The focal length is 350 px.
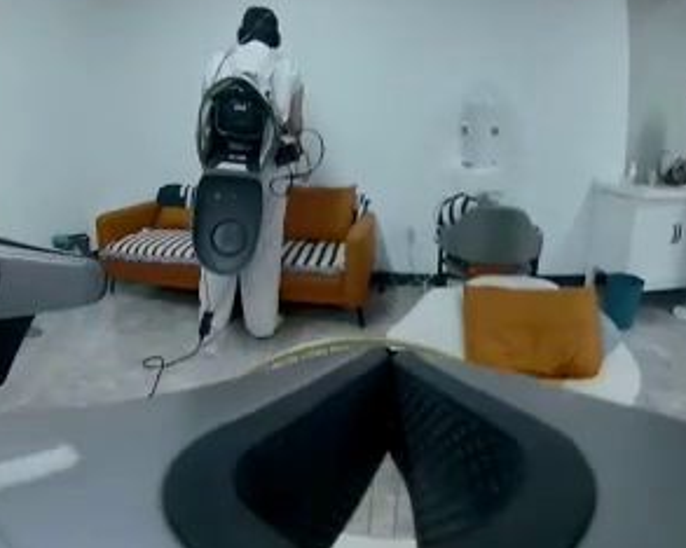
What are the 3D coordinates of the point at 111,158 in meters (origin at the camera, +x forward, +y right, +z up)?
(2.600, -1.939, 0.846)

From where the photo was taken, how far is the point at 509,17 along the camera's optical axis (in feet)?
5.728

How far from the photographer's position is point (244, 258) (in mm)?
1629

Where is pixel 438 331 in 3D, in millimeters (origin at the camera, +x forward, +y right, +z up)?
(1376, 368, -233)

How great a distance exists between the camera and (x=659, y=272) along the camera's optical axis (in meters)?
1.733

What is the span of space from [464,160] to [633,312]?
1.390 metres

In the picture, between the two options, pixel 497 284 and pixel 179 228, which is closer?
pixel 497 284

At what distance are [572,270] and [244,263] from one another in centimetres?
221.3

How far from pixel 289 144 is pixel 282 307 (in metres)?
1.055

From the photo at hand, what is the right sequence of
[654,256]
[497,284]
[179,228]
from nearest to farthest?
[497,284], [654,256], [179,228]

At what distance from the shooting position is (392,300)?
2315 mm

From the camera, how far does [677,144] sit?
181.6 cm

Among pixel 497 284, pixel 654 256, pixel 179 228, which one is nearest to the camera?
pixel 497 284

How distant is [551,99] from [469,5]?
856 mm

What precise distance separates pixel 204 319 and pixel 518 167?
212.1 cm

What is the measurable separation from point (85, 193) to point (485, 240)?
315.6cm

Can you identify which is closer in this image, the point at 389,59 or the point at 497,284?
the point at 497,284

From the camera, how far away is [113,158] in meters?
2.597

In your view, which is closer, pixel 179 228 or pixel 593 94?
pixel 593 94

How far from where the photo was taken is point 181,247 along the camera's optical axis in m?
2.138

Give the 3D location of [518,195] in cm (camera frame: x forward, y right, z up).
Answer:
(217.4, 119.2, 49.7)

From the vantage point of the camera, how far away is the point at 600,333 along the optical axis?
114.3 cm

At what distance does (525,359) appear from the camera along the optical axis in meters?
1.215
